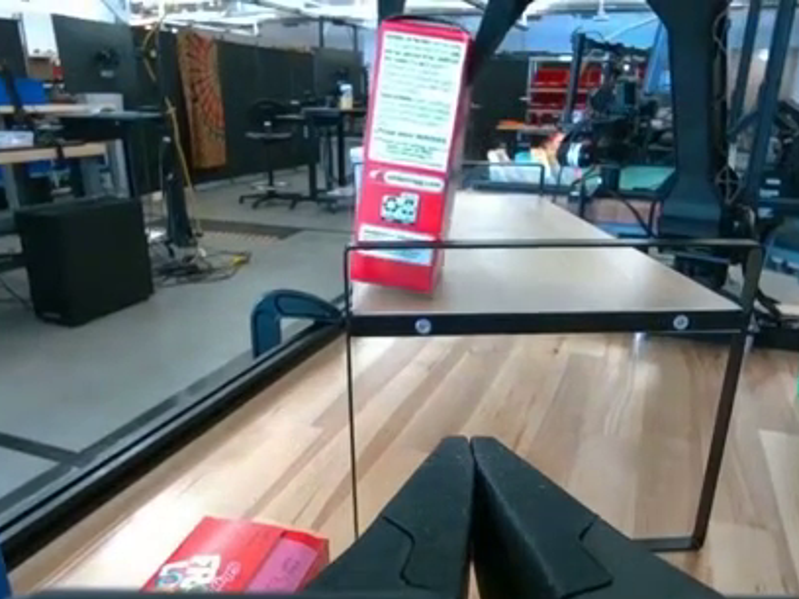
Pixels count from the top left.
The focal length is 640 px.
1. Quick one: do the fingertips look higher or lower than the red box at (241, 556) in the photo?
The fingertips are higher in the photo.
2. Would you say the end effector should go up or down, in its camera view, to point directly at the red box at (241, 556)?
Down, as the camera sees it.
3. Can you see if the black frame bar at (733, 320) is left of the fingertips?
no
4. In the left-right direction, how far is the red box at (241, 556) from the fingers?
Estimate: 0.059 m to the left.
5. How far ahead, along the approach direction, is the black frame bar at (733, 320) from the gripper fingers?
0.206 m more.
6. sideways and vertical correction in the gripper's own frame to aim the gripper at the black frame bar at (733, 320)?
Shift 0.146 m to the right and 0.034 m down.
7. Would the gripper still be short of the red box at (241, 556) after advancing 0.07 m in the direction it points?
no
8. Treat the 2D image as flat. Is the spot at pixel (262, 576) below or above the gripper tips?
In the 2D image, the spot at pixel (262, 576) is below the gripper tips.
